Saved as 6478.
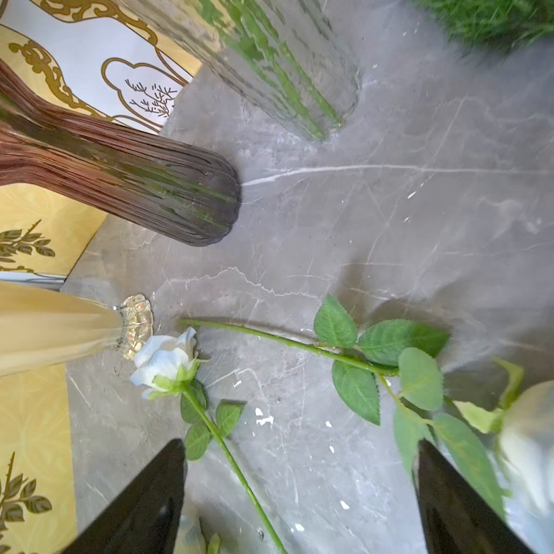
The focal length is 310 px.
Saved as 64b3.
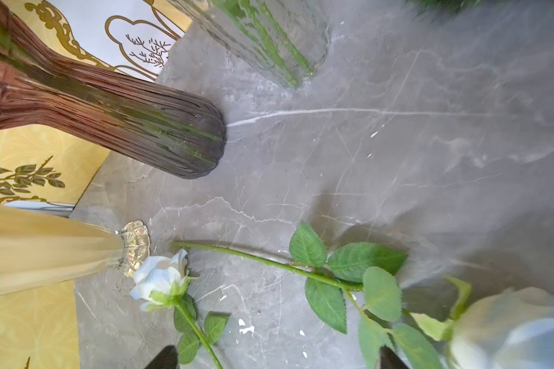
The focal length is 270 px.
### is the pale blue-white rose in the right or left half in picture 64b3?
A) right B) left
B

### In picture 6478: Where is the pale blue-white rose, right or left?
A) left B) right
A

